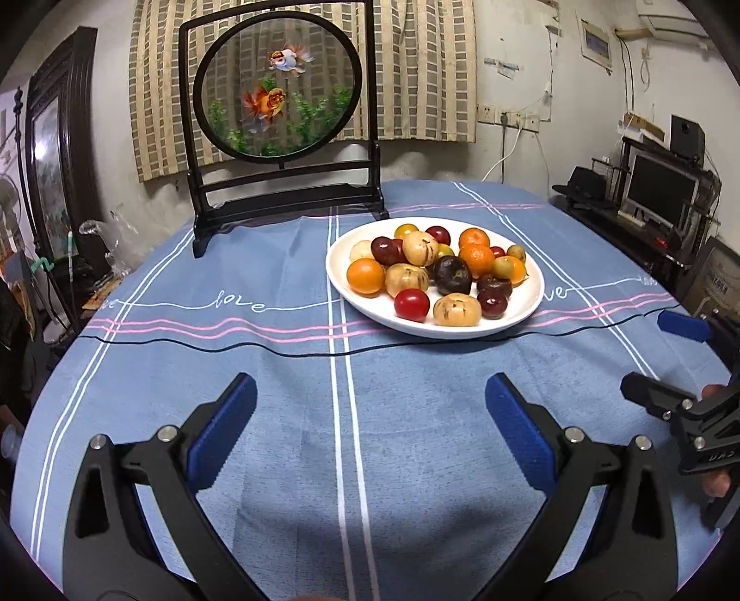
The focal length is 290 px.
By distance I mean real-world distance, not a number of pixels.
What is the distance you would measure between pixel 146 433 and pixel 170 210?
4.225 feet

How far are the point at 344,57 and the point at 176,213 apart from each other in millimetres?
1125

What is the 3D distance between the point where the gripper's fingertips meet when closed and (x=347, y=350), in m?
0.127

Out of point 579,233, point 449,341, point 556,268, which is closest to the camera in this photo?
point 449,341

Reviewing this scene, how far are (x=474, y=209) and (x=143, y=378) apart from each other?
1.921ft

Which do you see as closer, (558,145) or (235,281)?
(235,281)

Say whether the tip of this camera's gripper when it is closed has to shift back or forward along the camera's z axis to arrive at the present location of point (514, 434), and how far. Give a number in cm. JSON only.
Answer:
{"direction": "back", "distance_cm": 5.0}

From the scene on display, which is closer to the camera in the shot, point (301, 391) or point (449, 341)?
point (301, 391)

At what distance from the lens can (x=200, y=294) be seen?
33.0cm

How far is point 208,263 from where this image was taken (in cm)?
40.1

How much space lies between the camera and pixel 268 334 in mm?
270

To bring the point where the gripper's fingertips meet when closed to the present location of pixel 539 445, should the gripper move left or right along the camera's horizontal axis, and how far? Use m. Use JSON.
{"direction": "right", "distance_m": 0.050}

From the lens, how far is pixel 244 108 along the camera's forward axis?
0.386 metres

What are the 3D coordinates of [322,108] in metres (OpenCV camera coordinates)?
(-0.083, -0.328, 0.421)

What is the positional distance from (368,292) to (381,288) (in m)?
0.020

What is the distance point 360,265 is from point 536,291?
0.194 m

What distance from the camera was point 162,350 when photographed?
0.240 meters

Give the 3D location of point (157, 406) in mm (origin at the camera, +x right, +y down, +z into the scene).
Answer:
(-190, 100, 187)

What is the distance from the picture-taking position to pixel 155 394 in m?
0.197

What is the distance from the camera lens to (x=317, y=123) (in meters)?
0.435

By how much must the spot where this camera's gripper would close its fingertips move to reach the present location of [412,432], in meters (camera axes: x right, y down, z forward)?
(0.031, 0.065, 0.056)

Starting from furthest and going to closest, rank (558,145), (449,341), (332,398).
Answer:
(558,145)
(449,341)
(332,398)

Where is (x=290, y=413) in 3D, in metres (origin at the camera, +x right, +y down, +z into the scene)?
(-0.060, 0.090, 0.195)

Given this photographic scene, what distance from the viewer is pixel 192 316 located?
0.955 feet

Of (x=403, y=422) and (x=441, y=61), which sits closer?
(x=403, y=422)

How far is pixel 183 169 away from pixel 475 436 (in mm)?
1286

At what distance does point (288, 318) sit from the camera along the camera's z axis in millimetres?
294
